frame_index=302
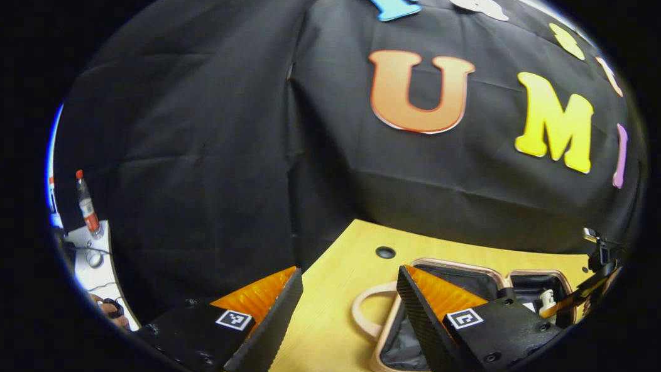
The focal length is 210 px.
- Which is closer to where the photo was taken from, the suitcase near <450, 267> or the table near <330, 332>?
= table
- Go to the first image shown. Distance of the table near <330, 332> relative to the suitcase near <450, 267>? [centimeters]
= 26.7
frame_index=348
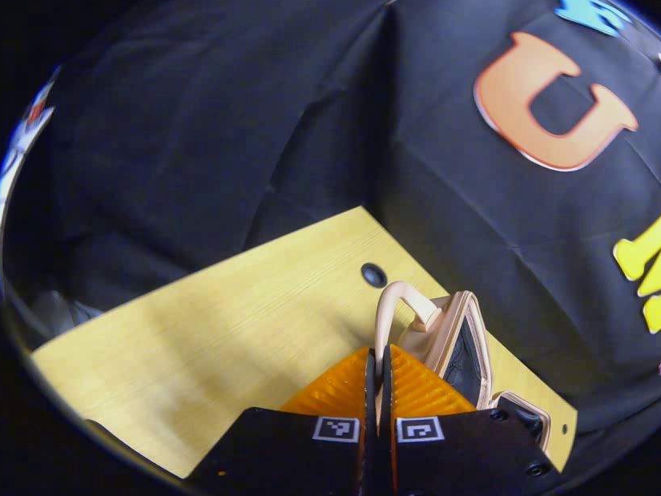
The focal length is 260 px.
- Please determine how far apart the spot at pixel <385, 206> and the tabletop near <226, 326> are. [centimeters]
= 40.6
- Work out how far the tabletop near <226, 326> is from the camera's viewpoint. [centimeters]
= 24.7
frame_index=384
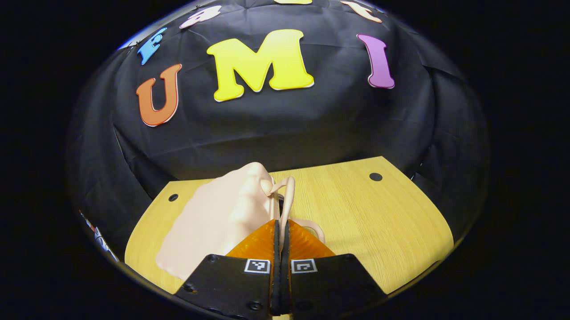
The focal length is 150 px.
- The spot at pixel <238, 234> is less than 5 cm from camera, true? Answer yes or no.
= No.
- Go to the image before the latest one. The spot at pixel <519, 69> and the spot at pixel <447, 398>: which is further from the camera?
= spot at pixel <519, 69>
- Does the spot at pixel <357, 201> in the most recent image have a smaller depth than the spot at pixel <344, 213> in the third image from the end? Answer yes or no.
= Yes.
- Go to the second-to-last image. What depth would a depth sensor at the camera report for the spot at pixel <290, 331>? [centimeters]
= 28.0
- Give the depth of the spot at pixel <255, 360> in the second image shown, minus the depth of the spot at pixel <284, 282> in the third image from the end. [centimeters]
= 11.9
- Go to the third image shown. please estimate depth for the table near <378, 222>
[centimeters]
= 27.0
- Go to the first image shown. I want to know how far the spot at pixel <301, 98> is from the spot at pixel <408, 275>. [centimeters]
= 61.8
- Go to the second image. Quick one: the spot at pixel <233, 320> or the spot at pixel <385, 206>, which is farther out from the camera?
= spot at pixel <385, 206>
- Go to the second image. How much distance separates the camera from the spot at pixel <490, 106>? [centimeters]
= 32.9
